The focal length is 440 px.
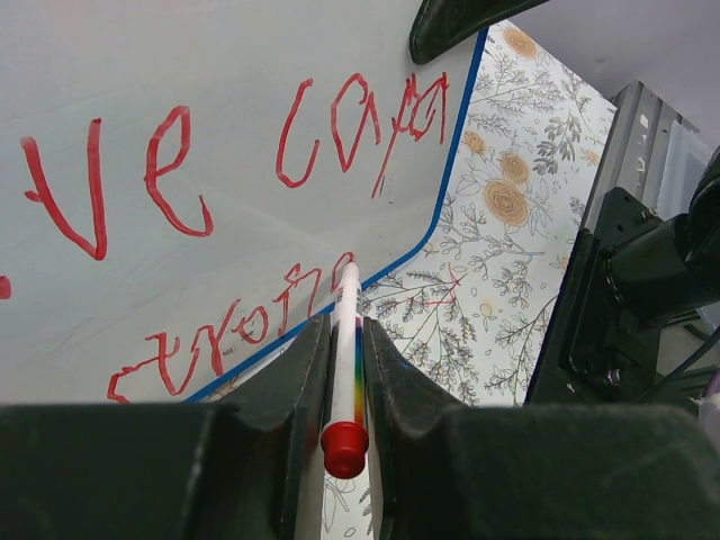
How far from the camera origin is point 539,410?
0.034m

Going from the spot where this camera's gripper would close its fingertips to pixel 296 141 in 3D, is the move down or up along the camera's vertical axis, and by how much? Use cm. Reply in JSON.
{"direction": "up", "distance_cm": 6.2}

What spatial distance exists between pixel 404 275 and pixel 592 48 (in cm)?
40.8

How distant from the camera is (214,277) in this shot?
15.4 cm

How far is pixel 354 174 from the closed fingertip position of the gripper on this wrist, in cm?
6.4

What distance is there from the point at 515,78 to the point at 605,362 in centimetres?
27.0

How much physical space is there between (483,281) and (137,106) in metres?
0.236

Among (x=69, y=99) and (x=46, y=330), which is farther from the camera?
(x=46, y=330)

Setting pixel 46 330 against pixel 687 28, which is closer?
pixel 46 330

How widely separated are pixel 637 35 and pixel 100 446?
0.598 m

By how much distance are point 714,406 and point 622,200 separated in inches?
6.86

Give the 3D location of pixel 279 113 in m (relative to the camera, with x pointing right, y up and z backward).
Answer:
(-0.022, 0.049, -0.134)

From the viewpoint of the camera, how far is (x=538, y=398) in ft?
0.884

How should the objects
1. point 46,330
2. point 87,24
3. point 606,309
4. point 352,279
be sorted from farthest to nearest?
1. point 606,309
2. point 352,279
3. point 46,330
4. point 87,24

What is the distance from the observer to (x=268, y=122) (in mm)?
133

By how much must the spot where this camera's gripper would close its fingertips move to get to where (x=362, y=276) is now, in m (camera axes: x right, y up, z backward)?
(0.007, 0.017, -0.083)

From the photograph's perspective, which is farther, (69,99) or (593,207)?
(593,207)

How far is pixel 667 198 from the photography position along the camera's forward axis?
420 mm

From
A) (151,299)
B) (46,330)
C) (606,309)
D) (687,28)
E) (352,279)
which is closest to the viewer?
(46,330)

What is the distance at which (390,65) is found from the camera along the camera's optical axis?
0.508ft

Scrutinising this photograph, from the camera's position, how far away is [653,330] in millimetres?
319

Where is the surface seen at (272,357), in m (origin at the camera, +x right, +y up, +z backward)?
(-0.039, -0.041, -0.218)

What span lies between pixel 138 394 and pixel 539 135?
370 millimetres

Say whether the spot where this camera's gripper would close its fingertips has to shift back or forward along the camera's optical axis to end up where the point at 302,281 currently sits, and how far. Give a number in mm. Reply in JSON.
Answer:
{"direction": "forward", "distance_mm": 45}

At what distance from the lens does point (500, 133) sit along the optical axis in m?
0.365

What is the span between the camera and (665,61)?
0.468 metres

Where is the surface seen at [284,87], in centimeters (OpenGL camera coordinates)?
(-2.0, 5.5, -13.0)
